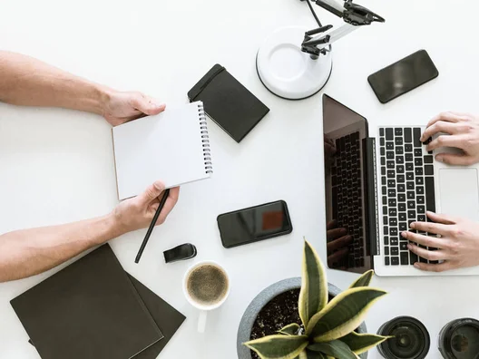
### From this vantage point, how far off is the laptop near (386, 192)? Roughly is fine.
143 centimeters

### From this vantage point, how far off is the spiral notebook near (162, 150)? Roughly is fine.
137 centimeters

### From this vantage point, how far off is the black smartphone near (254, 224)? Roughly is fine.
144 centimeters

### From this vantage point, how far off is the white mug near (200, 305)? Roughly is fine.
138 centimeters

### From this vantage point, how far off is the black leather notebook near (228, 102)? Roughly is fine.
146 centimeters

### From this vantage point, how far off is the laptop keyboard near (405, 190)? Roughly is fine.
143 centimeters

